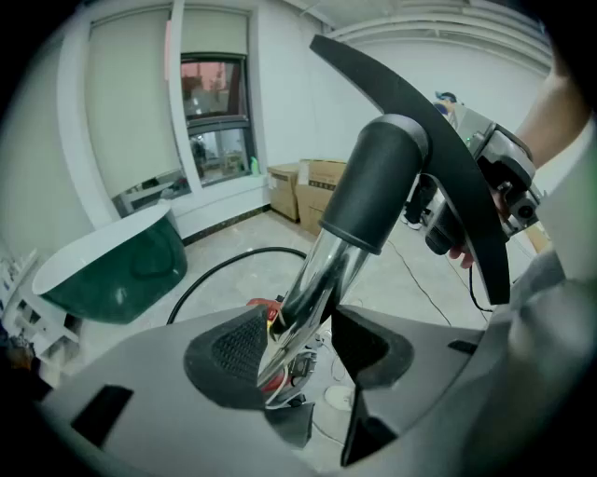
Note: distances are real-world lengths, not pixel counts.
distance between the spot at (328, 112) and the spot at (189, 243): 244.2 cm
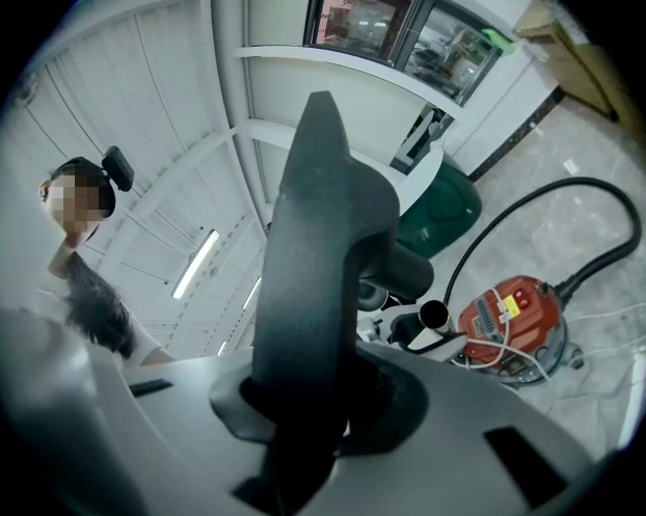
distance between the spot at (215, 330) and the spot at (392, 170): 547.1 cm
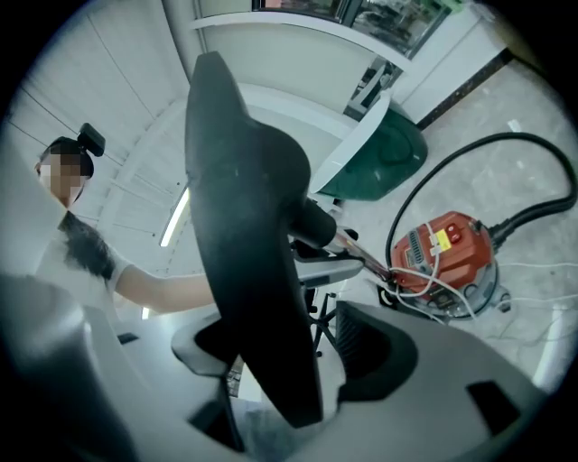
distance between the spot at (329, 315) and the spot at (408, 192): 118.5 cm
